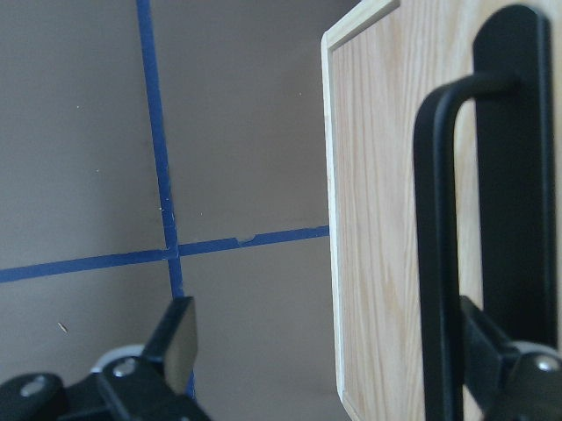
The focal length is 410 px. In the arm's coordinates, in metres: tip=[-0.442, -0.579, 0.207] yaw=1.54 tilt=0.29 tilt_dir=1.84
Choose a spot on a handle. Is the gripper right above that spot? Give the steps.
Handle: pixel (435, 262)
Where the gripper would land: (242, 226)
Offset right in the picture: about 0.029 m
Offset up in the picture: about 0.024 m (measured in the arm's xy plane; from this camera angle, the point appears below the landing spot)
Picture right, in the arm's axes = (cos(yaw), sin(yaw)) = (cos(1.54), sin(1.54)) = (0.031, 1.000)
Picture up, in the arm's axes = (-sin(yaw), cos(yaw)) = (-1.000, 0.031)
Move = offset right * picture right + offset up * picture up = 0.029 * (0.031, 1.000) + 0.024 * (-1.000, 0.031) = (-0.023, 0.030) m
Target = tip + move = (-0.442, -0.579) + (-0.023, 0.030) = (-0.465, -0.549) m
Length of the move = sqrt((-0.023)^2 + 0.030^2) = 0.038 m
Lined up (within 0.02 m)? 0.038 >= 0.02, so no
